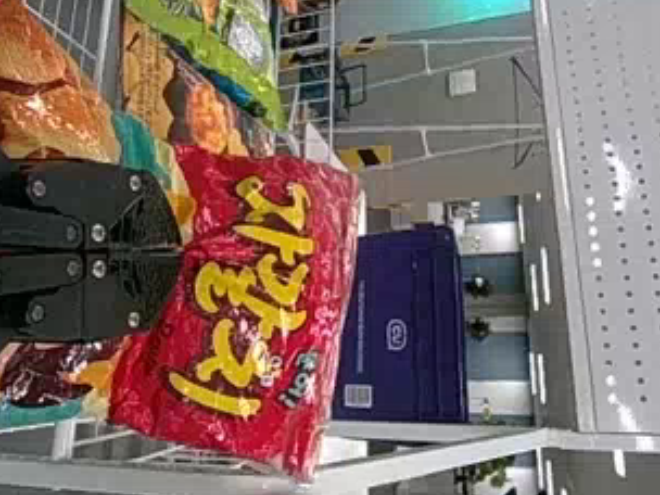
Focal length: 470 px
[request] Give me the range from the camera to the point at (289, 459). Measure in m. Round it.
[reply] 0.21 metres
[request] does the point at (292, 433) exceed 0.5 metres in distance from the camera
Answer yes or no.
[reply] No
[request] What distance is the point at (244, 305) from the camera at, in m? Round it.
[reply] 0.22 metres
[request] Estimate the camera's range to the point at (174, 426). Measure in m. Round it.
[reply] 0.22 metres
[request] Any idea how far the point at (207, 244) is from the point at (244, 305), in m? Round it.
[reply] 0.03 metres
